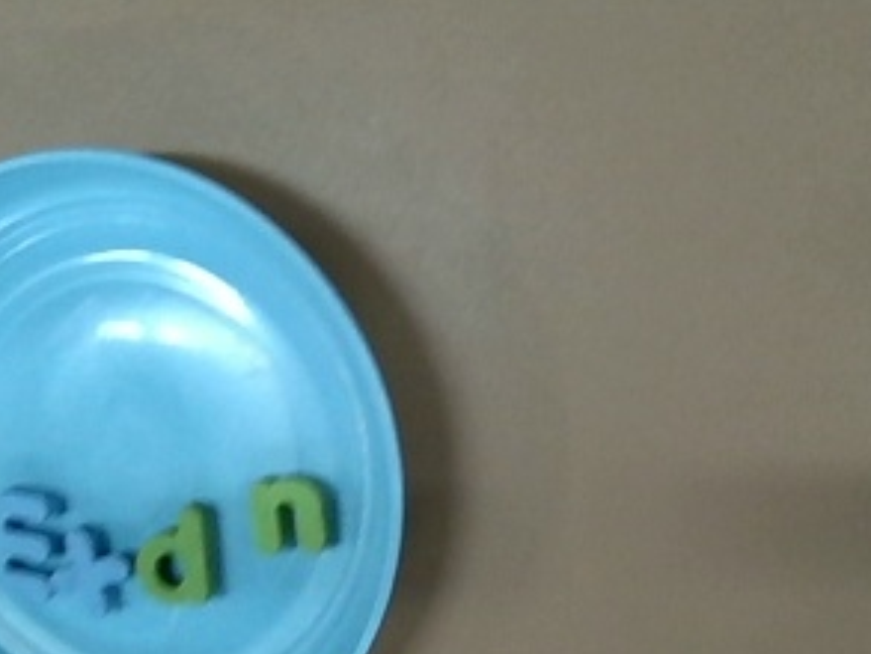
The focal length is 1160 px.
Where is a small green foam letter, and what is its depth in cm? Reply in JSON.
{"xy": [295, 512], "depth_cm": 36.0}
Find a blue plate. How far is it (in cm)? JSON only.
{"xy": [111, 477], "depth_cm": 37.5}
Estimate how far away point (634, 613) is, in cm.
34.7
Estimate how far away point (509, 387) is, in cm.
34.6
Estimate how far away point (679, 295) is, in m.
0.332
